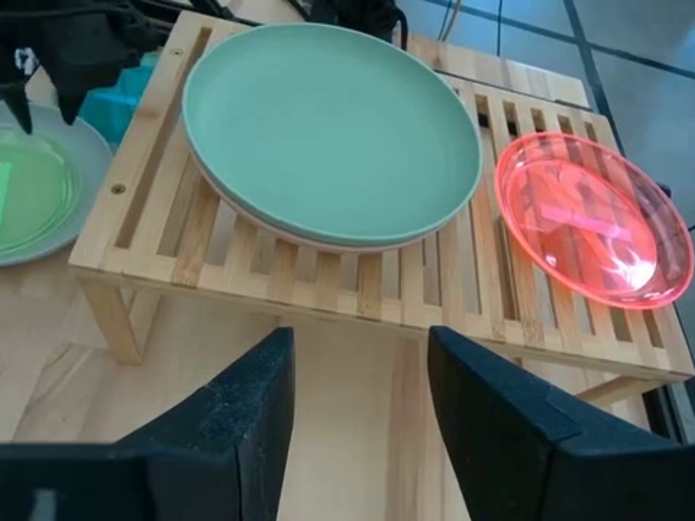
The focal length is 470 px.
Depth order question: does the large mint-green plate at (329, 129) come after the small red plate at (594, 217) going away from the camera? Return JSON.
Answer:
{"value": false}
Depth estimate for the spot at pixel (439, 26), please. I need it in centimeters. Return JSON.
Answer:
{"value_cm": 233.1}
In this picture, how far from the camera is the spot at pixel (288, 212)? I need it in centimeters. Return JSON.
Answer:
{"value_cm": 24.9}
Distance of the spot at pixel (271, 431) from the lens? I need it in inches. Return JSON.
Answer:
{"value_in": 3.0}
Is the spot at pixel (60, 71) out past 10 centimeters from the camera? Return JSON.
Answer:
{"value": true}
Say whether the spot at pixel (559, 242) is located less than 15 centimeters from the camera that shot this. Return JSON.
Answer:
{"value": false}
